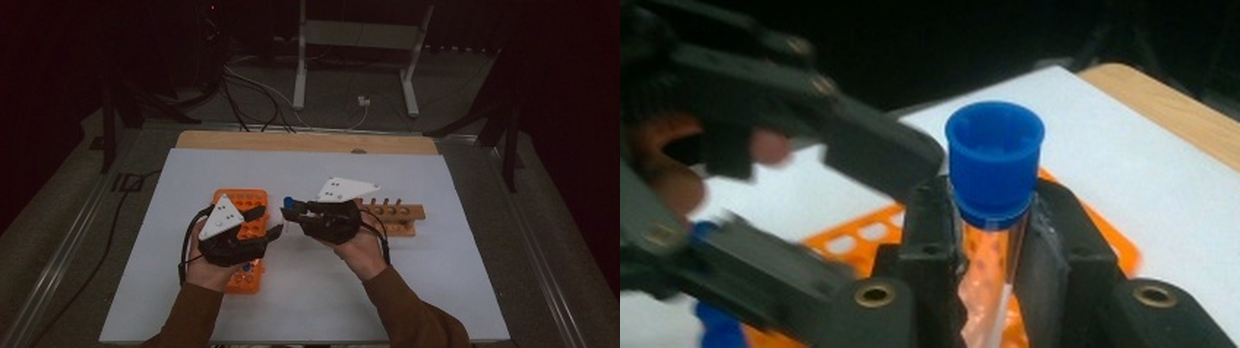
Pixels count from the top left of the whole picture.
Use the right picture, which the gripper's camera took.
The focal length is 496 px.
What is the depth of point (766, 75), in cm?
15.6
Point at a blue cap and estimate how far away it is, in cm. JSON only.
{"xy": [996, 162], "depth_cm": 6.6}
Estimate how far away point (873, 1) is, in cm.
105.8
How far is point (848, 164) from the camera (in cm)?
16.2
